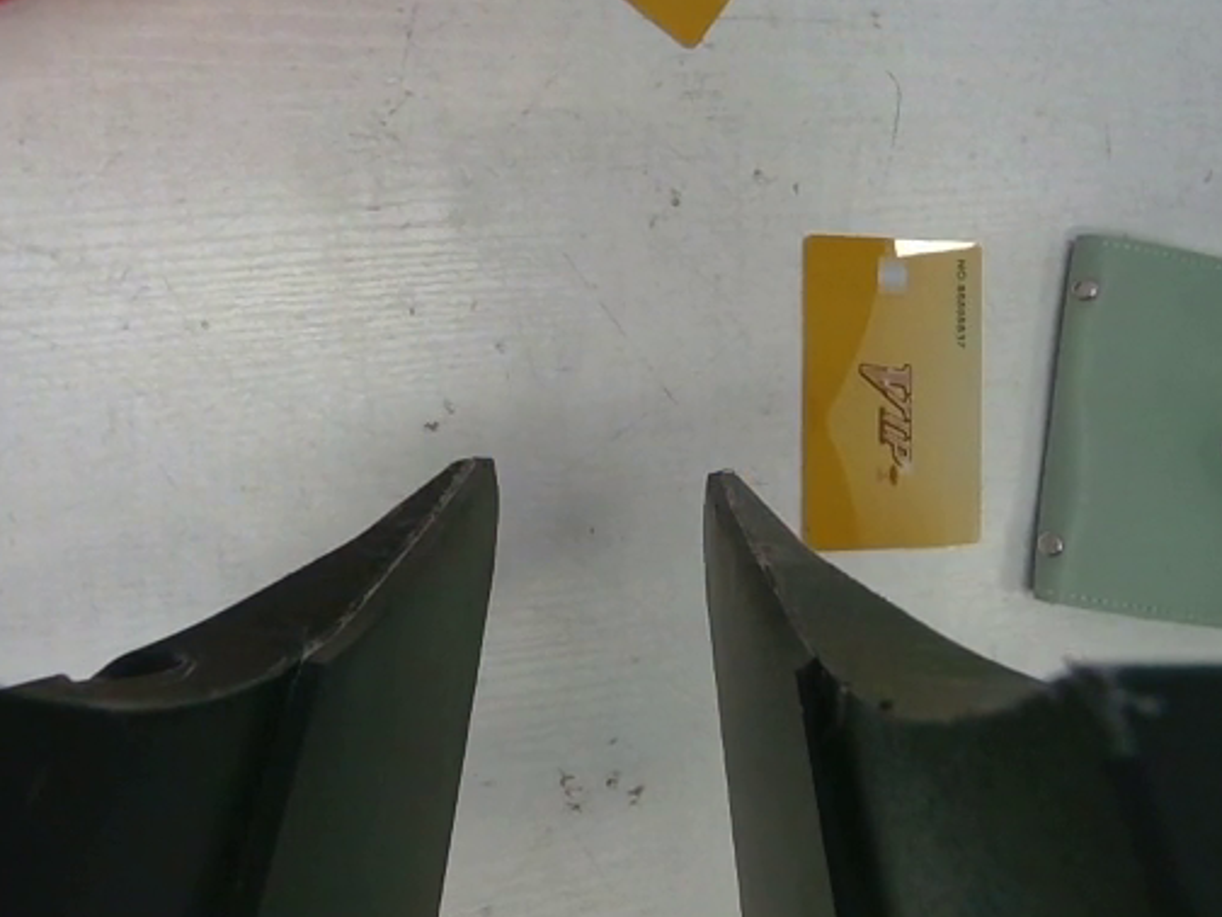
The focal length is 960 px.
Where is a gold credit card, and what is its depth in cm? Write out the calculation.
Location: (893, 306)
Edge pixels: (892, 241), (892, 547)
Apparent size = 547 - 241 = 306 px
Real size ≈ 8.4 cm
Depth = focal length × real size / apparent size = 960 × 8.4 / 306 = 26.4 cm
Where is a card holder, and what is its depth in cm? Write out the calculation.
Location: (1184, 430)
Edge pixels: (1165, 620), (1209, 259)
Apparent size = √((1209 - 1165)² + (620 - 259)²) = 364 px
Real size ≈ 10.3 cm
Depth = focal length × real size / apparent size = 960 × 10.3 / 364 = 27.2 cm
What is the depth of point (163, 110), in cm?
22.2
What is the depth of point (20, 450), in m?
0.21
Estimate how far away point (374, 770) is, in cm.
8.5
